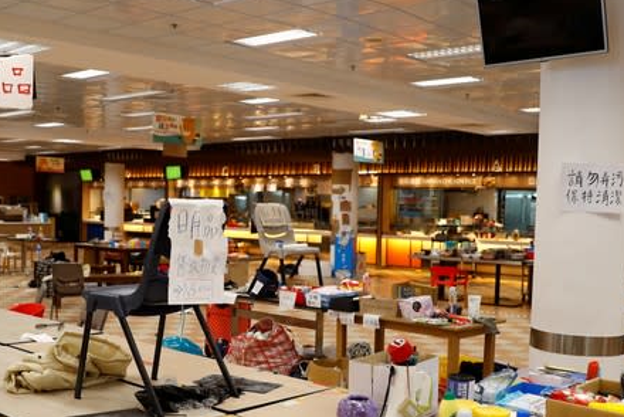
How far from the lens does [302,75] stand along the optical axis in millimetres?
9591

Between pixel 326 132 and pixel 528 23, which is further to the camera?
pixel 326 132

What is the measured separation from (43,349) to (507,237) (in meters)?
15.4

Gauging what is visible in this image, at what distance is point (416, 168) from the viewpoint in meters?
19.0

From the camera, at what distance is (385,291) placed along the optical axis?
48.6 ft

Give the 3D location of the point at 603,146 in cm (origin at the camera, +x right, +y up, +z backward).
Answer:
(199, 41, -524)

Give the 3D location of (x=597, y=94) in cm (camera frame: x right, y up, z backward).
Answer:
(194, 77, -523)

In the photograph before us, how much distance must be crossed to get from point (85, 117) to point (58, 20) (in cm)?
857

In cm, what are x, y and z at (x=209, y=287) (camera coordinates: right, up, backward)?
(-42, -32, -296)

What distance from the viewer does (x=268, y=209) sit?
306 inches

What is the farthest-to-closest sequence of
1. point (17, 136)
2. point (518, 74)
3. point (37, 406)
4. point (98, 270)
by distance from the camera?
1. point (17, 136)
2. point (98, 270)
3. point (518, 74)
4. point (37, 406)

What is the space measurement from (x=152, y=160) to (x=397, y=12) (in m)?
18.7

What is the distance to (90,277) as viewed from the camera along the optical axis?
11.6 metres

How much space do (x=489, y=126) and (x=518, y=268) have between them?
15.3 ft

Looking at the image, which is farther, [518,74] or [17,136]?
[17,136]

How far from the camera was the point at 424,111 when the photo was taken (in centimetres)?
1231

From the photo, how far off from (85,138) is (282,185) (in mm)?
5827

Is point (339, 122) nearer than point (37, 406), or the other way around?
point (37, 406)

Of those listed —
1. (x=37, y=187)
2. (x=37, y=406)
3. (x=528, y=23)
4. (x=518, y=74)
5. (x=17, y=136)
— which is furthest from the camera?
(x=37, y=187)

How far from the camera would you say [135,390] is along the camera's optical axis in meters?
3.22

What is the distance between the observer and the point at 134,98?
12.6m

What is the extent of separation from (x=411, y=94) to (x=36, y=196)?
23175 millimetres

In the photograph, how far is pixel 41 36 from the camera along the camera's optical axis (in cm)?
715
